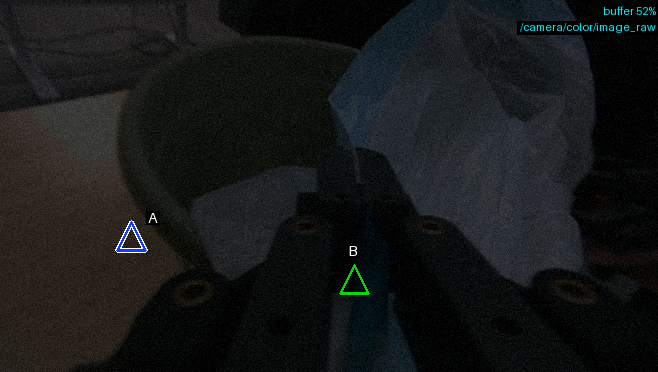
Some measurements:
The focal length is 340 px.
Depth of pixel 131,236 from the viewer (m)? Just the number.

0.321

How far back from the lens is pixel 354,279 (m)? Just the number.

0.087

